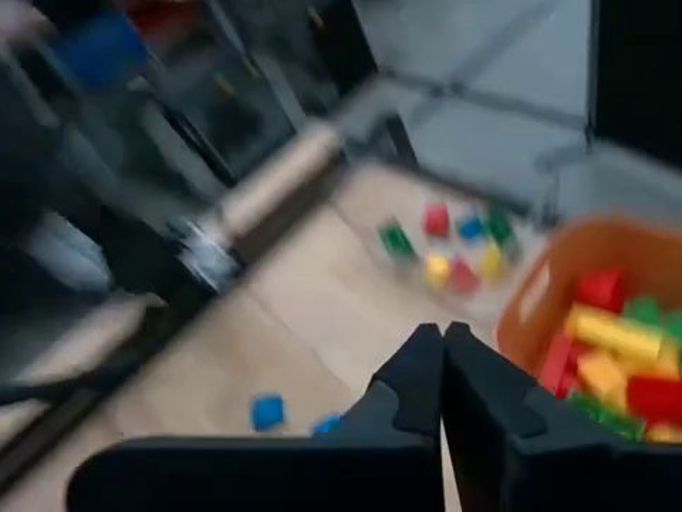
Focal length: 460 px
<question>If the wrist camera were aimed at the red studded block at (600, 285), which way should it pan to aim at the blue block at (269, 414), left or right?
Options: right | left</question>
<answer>left</answer>
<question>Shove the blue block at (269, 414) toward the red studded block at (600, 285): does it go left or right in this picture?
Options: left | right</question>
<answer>right</answer>
